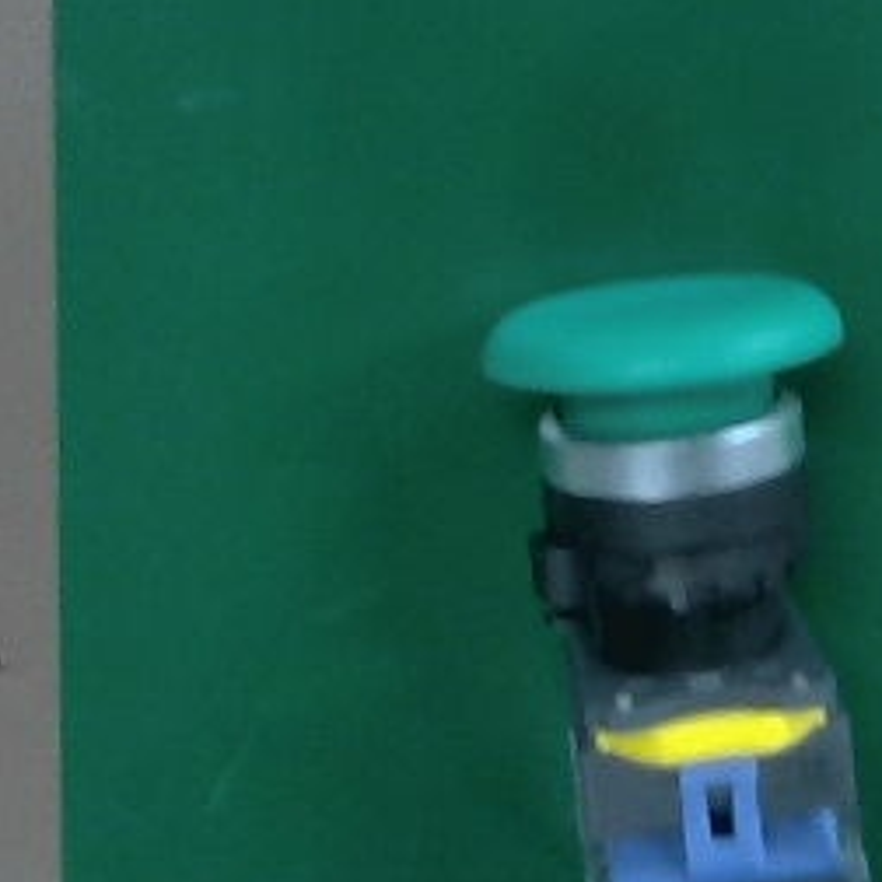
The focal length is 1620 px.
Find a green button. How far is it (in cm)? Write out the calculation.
Pixel: (673, 355)
Opposite edges: (484, 370), (837, 343)
Size in pixels = sqrt((837 - 484)^2 + (370 - 343)^2) = 354 px
True size: about 4.0 cm
Depth = focal length * true size / size in pixels = 1620 * 4.0 / 354 = 18.3 cm
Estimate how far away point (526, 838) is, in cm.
19.7
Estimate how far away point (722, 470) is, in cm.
17.3
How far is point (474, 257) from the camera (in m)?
0.185
